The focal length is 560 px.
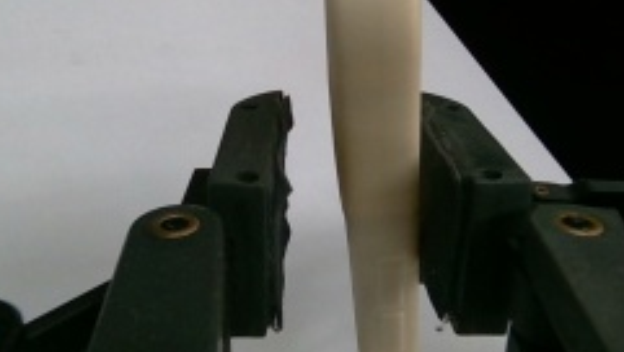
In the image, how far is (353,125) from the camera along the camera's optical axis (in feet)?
0.266

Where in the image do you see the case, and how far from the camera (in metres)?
(371, 91), 0.076 metres

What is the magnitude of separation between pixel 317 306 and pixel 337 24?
222 millimetres

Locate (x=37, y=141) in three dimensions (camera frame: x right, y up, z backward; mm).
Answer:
(-119, 15, -242)

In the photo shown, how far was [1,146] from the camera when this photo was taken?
0.231 metres

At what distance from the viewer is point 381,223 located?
87 mm

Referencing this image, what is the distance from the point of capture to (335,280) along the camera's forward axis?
29.4 cm

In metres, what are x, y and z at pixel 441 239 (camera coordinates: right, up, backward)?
(0.020, -0.010, -0.087)

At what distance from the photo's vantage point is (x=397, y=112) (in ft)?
0.258

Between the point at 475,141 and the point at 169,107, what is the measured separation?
231 millimetres

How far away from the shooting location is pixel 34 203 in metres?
0.226

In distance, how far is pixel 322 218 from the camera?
316 millimetres

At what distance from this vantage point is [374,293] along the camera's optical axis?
9.6 cm

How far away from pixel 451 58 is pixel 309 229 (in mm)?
308

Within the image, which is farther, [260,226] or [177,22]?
[177,22]

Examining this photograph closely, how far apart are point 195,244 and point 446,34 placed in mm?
543

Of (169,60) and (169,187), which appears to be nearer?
(169,187)

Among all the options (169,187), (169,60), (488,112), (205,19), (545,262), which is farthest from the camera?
(488,112)
